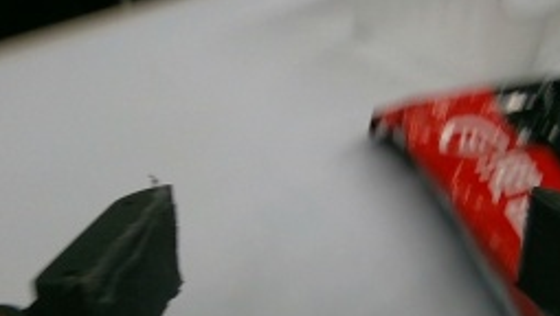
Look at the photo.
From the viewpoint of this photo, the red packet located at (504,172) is 19 cm away.
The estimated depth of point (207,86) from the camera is 32 cm.
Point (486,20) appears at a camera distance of 23 cm.
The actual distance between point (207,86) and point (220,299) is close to 17 cm.
